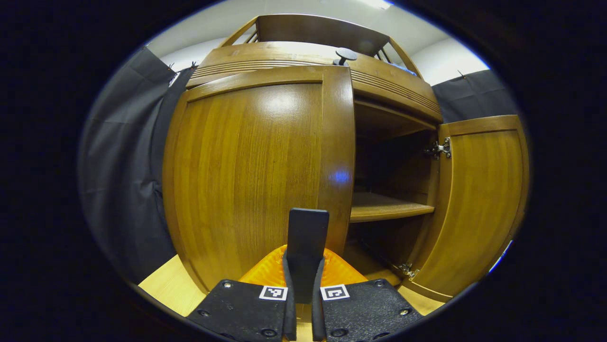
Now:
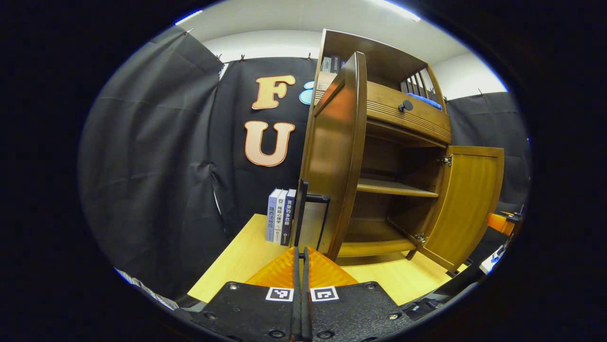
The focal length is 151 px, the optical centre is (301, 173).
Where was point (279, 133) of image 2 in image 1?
hidden
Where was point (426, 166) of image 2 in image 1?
[408, 164]
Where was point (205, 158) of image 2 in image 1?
[147, 175]
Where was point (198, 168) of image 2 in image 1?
[141, 186]
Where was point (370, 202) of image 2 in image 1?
hidden
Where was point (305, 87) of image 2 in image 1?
hidden
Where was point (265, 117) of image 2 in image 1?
hidden
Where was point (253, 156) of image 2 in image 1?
hidden
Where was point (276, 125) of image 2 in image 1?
hidden
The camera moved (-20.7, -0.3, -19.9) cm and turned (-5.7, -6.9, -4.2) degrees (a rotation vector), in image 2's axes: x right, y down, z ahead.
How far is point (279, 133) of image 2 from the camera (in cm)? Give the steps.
In image 1: hidden, so can't triangulate
Estimated depth ≈ 91.4 cm
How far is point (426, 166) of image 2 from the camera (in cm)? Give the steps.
In image 1: (408, 164)
Lens distortion: too large to triangulate
Estimated depth ≈ 52.2 cm
